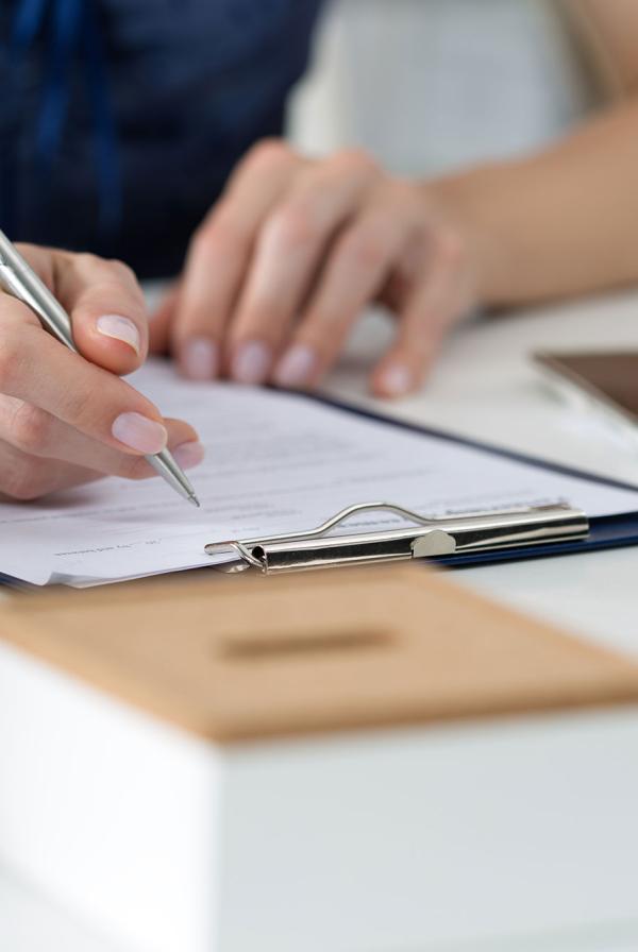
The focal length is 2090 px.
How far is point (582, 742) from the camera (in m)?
0.427
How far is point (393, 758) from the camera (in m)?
0.415
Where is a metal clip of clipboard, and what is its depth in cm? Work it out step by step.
Pixel: (406, 538)
Edges: (208, 554), (588, 522)
Size in the image = sqrt((588 - 208)^2 + (554 - 522)^2) = 381 px
Physical size ≈ 10.5 cm
Distance = focal length * physical size / size in the image = 2090 * 10.5 / 381 = 57.6 cm
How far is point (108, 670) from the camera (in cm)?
42.4
